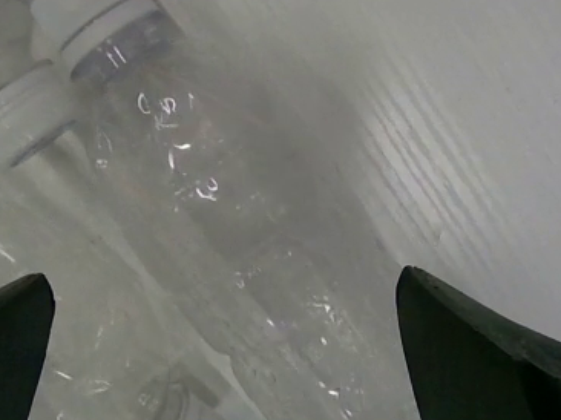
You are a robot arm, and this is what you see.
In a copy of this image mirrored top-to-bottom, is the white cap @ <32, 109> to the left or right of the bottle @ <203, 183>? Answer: Left.
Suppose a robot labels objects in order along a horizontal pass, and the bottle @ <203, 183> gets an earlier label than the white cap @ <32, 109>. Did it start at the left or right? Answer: Right.
